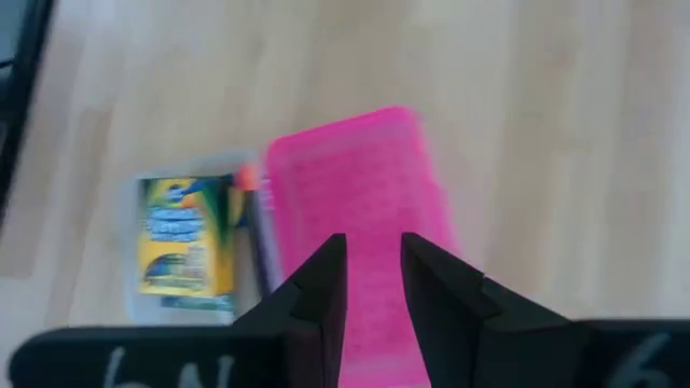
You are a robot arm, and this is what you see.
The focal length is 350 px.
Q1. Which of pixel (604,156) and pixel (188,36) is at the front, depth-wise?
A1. pixel (604,156)

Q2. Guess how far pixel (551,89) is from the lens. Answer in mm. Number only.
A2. 310

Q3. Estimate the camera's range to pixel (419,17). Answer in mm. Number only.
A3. 328

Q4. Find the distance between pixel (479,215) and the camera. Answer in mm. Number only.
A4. 306

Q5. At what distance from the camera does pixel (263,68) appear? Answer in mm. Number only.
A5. 338

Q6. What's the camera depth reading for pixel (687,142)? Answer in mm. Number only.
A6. 295

